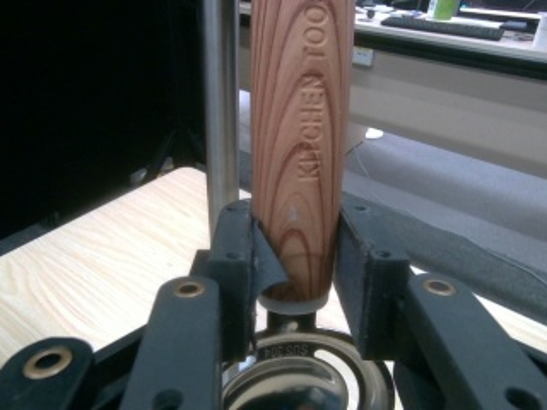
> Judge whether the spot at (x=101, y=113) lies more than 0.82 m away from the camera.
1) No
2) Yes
2)
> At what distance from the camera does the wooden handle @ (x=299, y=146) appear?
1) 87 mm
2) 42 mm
1)
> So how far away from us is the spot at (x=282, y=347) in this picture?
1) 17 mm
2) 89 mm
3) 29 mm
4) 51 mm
2)
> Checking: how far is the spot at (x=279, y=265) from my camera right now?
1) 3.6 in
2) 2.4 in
1)
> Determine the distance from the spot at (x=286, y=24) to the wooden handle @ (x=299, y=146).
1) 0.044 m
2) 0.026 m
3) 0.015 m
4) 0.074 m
2)
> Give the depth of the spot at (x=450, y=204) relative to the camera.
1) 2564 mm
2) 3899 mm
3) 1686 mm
1)
